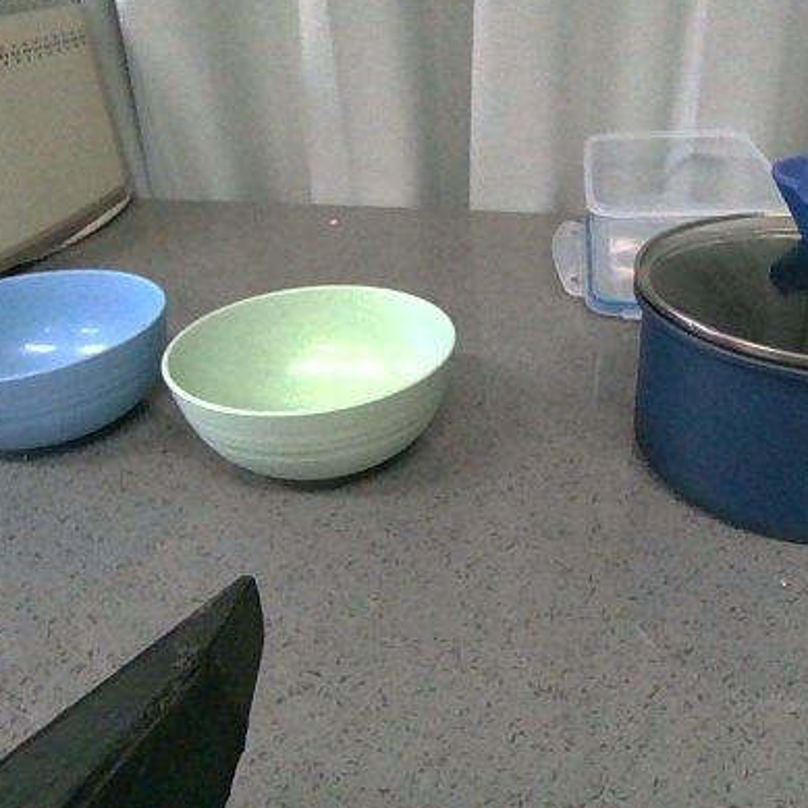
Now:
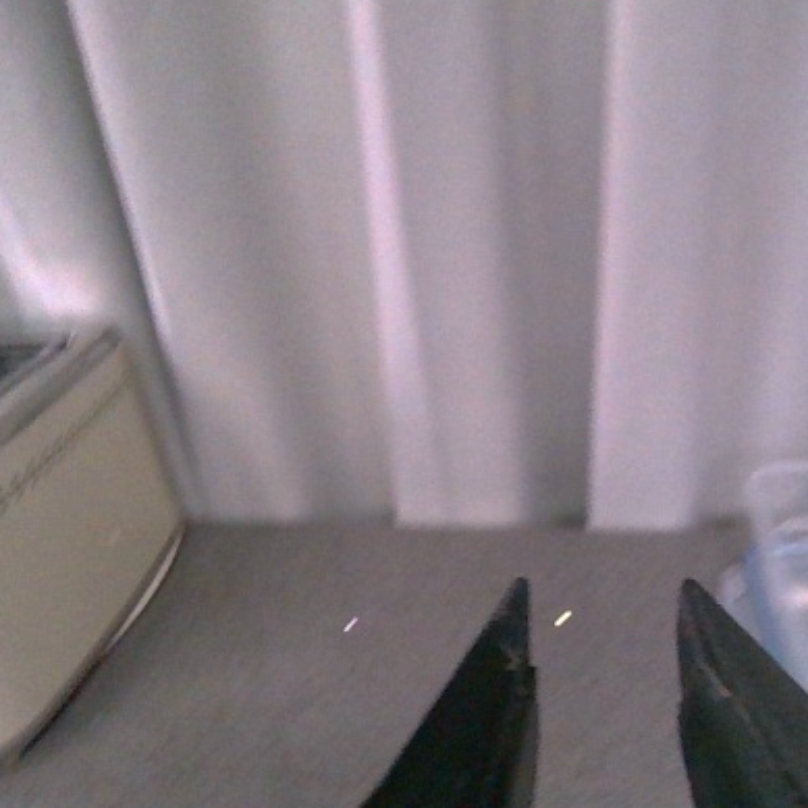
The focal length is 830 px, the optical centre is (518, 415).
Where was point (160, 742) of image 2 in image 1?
hidden
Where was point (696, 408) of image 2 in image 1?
[552, 93]
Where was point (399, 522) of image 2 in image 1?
[312, 203]
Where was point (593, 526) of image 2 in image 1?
[470, 208]
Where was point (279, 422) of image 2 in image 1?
[213, 98]
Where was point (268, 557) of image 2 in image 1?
[199, 216]
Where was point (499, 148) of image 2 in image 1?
out of view
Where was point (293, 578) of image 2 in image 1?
[217, 224]
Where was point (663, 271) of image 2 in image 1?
out of view
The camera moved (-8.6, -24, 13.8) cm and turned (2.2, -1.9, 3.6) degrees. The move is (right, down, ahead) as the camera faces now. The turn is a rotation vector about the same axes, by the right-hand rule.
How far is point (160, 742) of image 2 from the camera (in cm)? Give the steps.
In image 1: hidden, so can't triangulate
Estimated depth ≈ 47.3 cm
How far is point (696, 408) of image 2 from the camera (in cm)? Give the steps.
In image 1: (552, 93)
Lens distortion: small
With the camera's turn undone = (552, 93) rotated by (-2.2, 1.9, -3.6) degrees = (560, 126)
Disparity in y = 126 - 408 = -282 px
Pixels from centre = 126 - 415 = -289 px
Depth = (focal length * move down - pixels from centre * move ahead) / disparity = (830 * (-24) - (-289) * 13.8) / (-282) = (-19920 - (-3988.2)) / (-282) = -15931.8 / (-282) = 56.5 cm
